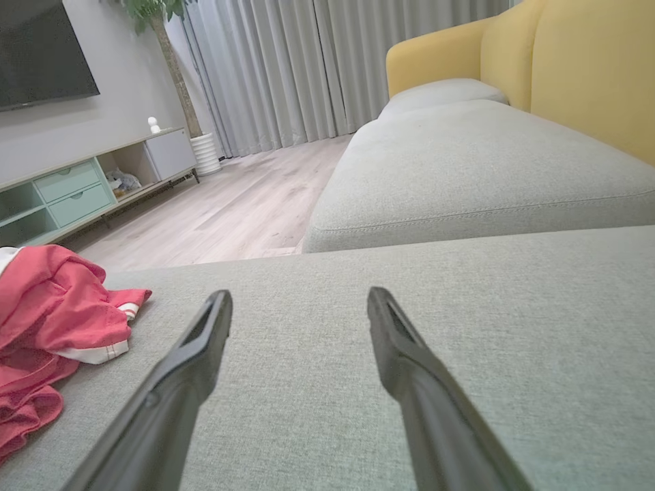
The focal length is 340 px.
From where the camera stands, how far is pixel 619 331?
20.6 cm

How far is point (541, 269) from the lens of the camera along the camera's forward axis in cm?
28.2

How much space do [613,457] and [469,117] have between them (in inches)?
38.74

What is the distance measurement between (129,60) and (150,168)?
3.413ft

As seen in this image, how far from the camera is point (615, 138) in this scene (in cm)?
72.0

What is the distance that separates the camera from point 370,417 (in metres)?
0.179

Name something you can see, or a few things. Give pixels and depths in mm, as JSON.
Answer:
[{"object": "garment", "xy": [41, 307], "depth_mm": 261}, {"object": "low TV cabinet", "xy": [41, 198], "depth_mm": 1703}, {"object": "yellow backrest", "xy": [629, 95], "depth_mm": 666}]

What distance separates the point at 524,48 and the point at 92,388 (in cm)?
164.7

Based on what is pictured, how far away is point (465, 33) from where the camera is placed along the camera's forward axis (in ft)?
7.601

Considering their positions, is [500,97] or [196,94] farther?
[196,94]

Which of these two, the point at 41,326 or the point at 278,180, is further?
the point at 278,180

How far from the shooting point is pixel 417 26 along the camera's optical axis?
3061mm

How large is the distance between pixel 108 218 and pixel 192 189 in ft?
2.272

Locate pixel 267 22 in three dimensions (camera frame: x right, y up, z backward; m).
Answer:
(-0.570, 2.103, -3.278)

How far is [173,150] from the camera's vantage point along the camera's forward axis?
2659mm

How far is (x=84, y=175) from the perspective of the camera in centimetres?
194.9

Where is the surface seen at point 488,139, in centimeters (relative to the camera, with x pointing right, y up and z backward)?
(32.7, 21.5, -73.4)

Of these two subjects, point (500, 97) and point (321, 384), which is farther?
point (500, 97)
